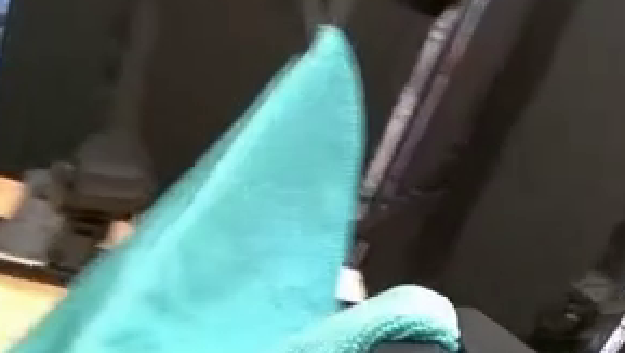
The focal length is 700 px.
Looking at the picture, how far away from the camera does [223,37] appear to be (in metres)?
1.29

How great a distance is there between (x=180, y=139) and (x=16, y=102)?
0.35 m

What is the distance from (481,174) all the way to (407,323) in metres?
1.44

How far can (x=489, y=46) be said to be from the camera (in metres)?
1.38

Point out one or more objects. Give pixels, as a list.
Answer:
- towel (390, 325)

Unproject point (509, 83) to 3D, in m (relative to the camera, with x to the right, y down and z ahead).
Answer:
(0.401, -0.188, 1.407)

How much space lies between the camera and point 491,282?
1.59 meters

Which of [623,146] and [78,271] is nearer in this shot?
[78,271]

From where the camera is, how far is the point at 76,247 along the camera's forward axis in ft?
2.57

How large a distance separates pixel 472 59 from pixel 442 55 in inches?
2.40

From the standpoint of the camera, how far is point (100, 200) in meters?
0.72

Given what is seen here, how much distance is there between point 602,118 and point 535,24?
0.836ft

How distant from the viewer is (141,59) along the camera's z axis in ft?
2.27

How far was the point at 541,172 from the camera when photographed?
1.48 meters

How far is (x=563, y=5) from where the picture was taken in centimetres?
134.0

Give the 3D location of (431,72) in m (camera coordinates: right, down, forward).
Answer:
(0.242, -0.207, 1.411)
